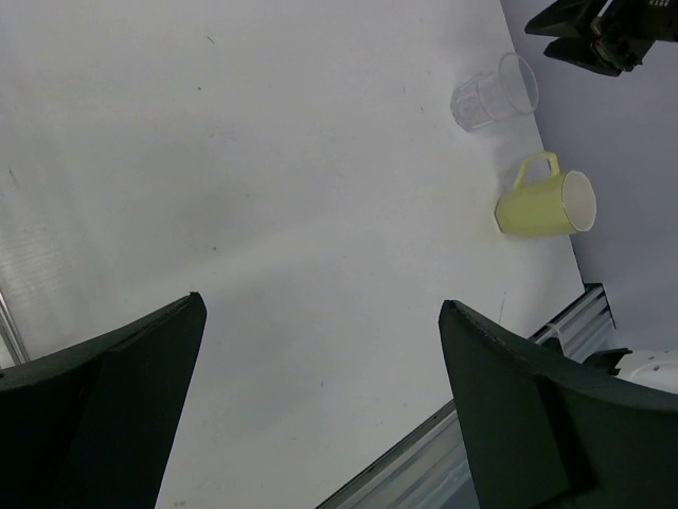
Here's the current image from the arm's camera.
> How far into the scene is the yellow-green mug seen at [541, 203], counting from the camera? [centimetres] Format: JSON
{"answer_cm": 55.0}
> Estimate the true distance between the spot at pixel [623, 176] and the yellow-green mug seen at [541, 203]. [centimetres] Format: JSON
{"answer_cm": 24.5}
> How far is the spot at pixel [255, 34] from the spot at pixel [192, 204]? [centimetres] Format: JSON
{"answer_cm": 20.1}
> Which is at less depth: the spot at pixel [623, 176] or the spot at pixel [255, 34]? Format: JSON
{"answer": "spot at pixel [255, 34]"}
